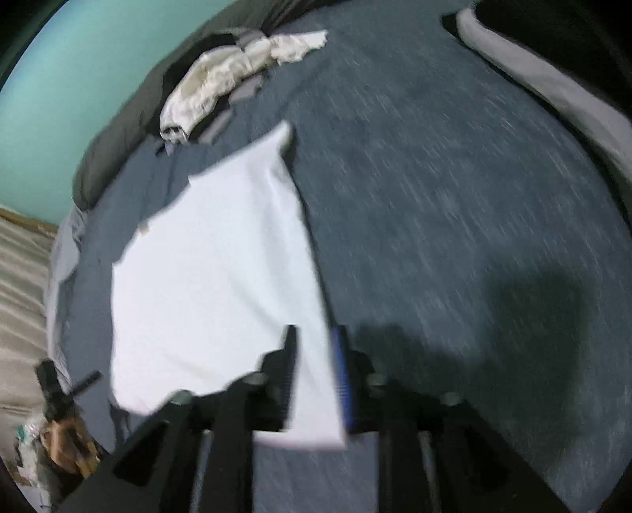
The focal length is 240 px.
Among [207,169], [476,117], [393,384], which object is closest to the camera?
[393,384]

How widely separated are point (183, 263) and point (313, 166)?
187mm

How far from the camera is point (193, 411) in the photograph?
0.207 feet

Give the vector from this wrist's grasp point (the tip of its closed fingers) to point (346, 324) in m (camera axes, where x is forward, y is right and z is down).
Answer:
(0.024, 0.020, -0.002)

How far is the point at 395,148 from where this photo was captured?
6.71 inches

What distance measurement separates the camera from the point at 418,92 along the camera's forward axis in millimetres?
171

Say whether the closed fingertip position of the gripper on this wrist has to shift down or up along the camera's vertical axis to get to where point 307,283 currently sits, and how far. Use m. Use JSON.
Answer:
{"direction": "up", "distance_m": 0.027}

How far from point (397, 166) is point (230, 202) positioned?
0.167 metres

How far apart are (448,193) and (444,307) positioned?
0.247 feet

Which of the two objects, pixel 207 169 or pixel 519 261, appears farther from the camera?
pixel 207 169

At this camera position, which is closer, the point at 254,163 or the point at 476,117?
the point at 476,117

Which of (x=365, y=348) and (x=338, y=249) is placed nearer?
(x=365, y=348)

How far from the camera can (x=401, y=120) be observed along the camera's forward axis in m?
0.174

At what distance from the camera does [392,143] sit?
17.4cm

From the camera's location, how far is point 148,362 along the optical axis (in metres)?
0.268

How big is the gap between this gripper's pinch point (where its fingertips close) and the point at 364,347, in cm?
3.5

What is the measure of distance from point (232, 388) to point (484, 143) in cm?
21.2

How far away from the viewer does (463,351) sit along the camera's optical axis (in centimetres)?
11.2

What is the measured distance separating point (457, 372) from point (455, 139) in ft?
0.536

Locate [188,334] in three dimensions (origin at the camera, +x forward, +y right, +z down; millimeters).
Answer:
(227, -134, 68)

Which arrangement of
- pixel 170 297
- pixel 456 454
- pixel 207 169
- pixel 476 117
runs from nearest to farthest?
pixel 456 454
pixel 476 117
pixel 170 297
pixel 207 169

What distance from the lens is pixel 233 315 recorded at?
197 millimetres

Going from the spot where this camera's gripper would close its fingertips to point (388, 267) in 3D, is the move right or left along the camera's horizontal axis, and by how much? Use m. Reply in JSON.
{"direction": "right", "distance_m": 0.046}

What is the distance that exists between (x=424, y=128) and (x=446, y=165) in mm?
44

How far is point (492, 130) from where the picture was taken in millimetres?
126

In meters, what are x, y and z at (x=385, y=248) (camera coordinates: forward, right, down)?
(0.155, 0.047, -0.015)

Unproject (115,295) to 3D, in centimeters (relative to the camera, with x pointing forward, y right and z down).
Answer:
(40.2, -44.1, 5.6)
